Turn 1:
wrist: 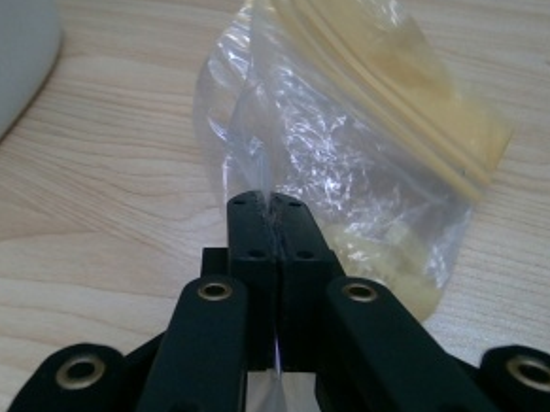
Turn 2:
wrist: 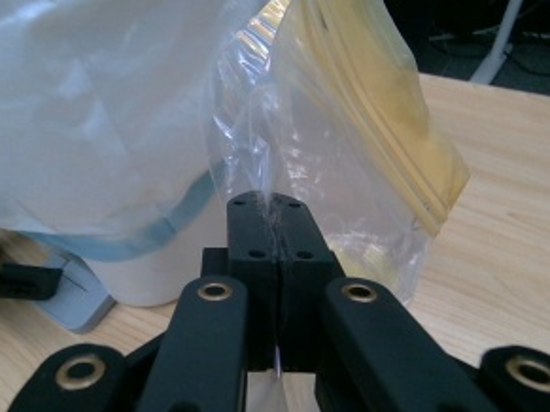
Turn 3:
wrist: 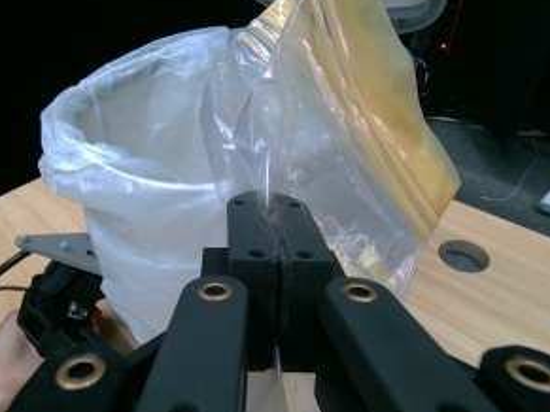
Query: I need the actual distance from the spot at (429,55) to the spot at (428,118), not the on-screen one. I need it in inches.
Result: 10.9 in
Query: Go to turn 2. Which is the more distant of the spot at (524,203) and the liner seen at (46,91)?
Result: The spot at (524,203)
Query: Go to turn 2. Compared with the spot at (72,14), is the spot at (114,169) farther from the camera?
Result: Yep
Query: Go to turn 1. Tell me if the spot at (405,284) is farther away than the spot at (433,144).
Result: Nope
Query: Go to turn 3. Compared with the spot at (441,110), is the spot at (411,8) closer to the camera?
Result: Yep
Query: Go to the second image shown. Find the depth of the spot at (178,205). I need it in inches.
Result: 8.5 in
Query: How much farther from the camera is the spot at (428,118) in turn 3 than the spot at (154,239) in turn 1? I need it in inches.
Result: 73.5 in
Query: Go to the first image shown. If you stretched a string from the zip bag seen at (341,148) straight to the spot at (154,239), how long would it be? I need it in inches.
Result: 3.1 in
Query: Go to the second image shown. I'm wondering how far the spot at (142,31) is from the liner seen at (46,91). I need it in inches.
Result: 1.6 in
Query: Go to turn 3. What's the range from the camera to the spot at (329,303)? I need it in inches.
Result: 2.9 in
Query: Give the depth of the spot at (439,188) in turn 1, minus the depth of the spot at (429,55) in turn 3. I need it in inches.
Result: -70.8 in
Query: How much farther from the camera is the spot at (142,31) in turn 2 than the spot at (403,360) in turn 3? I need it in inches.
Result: 3.4 in
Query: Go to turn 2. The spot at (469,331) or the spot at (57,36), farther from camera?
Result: The spot at (469,331)
